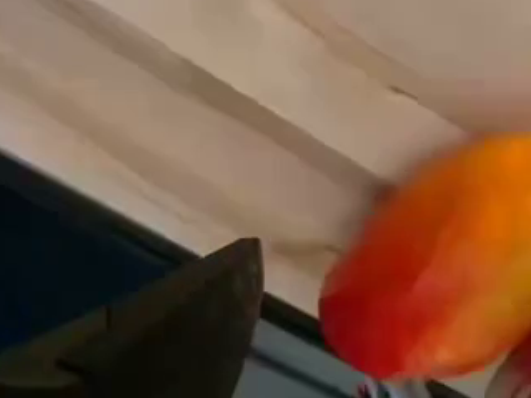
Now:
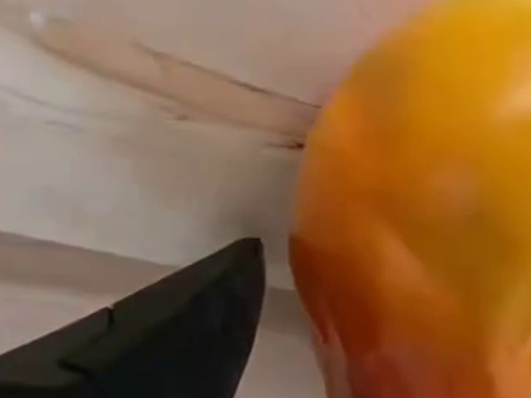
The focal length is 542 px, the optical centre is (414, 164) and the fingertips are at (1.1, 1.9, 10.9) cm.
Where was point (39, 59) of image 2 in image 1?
[283, 15]
